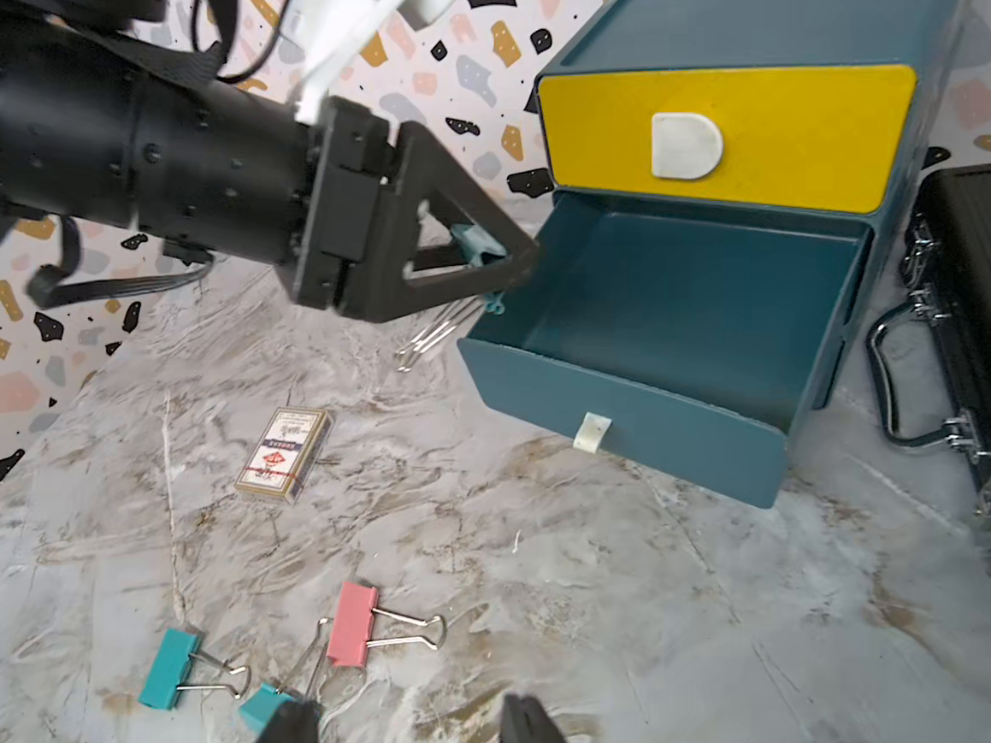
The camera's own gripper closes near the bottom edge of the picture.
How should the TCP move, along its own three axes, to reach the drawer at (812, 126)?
Right 189 mm, up 74 mm and forward 237 mm
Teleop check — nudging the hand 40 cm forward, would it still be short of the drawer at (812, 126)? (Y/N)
N
